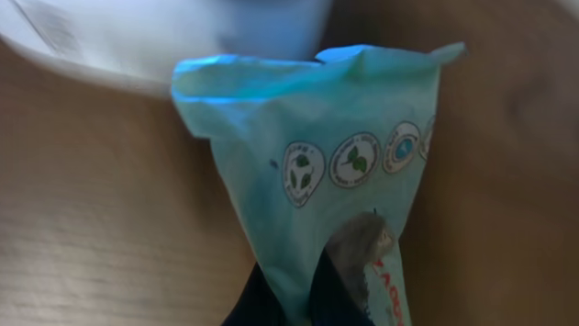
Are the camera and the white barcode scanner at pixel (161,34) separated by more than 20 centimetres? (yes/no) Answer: no
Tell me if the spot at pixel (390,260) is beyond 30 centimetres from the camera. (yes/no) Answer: no
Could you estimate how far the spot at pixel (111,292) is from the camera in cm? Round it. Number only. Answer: 13
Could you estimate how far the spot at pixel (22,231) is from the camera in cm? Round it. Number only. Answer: 11
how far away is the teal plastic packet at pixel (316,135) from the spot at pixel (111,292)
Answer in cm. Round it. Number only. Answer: 12
